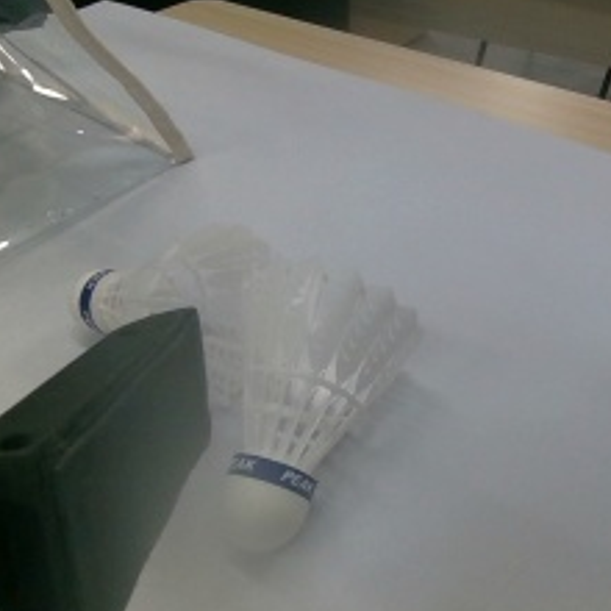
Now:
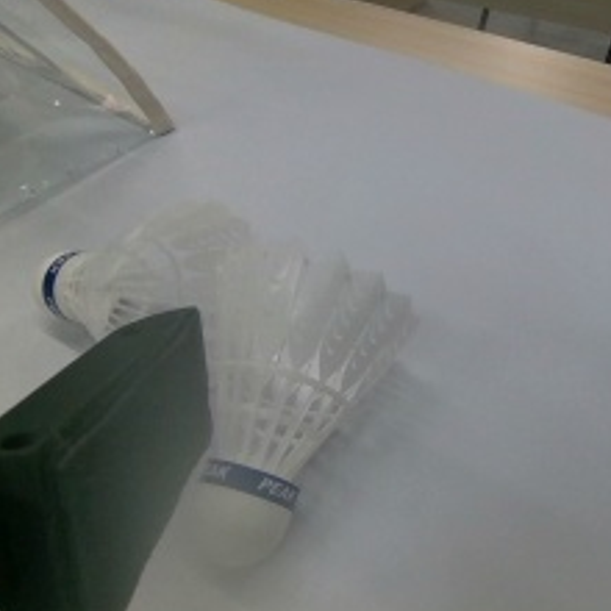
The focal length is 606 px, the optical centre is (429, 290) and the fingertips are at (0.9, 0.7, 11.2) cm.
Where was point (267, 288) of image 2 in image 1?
[290, 301]
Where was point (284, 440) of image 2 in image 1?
[304, 437]
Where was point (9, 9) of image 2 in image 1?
[45, 46]
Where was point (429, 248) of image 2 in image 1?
[433, 269]
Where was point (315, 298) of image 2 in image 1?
[332, 311]
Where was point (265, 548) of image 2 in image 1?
[285, 535]
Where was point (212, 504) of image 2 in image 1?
[238, 493]
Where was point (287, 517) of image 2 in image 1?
[305, 508]
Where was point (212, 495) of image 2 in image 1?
[239, 486]
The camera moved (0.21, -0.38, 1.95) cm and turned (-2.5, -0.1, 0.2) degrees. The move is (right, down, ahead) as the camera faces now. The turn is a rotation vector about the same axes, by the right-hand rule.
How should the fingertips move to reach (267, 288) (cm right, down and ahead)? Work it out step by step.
Same point in image 1: (290, 301)
Lens distortion: small
Without the rotation = (290, 301) rotated by (2.5, 0.1, -0.2) degrees = (291, 275)
Parallax in x = 291 - 267 = 24 px
Pixels from centre = 291 - 429 = -138 px
Depth = (focal length · move right - pixels from centre · move ahead) / parallax = (606 · 0.21 - (-138) · 1.95) / 24 = (127.26 - (-269.1)) / 24 = 396.36 / 24 = 16.5 cm
Right of the camera = (x - centre x) · depth / focal length = (267 - 429) · 16.5 / 606 = -4.4 cm
Down from the camera = (y - centre y) · depth / focal length = (288 - 290) · 16.5 / 606 = -0.1 cm
From the fingertips = (right, down, depth) - fingertips = (-4.4, -0.1, 16.5) - (0.9, 0.7, 11.2) = (-5.3, -0.8, 5.3) cm
Between the fingers? no
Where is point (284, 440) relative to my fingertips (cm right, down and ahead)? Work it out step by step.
Same point in image 1: (304, 437)
Lens distortion: small
Without the rotation = (304, 437) rotated by (2.5, 0.1, -0.2) degrees = (307, 410)
Parallax in y = 410 - 440 = -30 px
Pixels from centre = 410 - 290 = 120 px
Depth = (focal length · move down - pixels from centre · move ahead) / parallax = (606 · (-0.38) - 120 · 1.95) / (-30) = (-230.28 - 234) / (-30) = -464.28 / (-30) = 15.5 cm
Right of the camera = (x - centre x) · depth / focal length = (284 - 429) · 15.5 / 606 = -3.7 cm
Down from the camera = (y - centre y) · depth / focal length = (440 - 290) · 15.5 / 606 = 3.8 cm
From the fingertips = (right, down, depth) - fingertips = (-3.7, 3.8, 15.5) - (0.9, 0.7, 11.2) = (-4.6, 3.1, 4.3) cm
Between the fingers? no
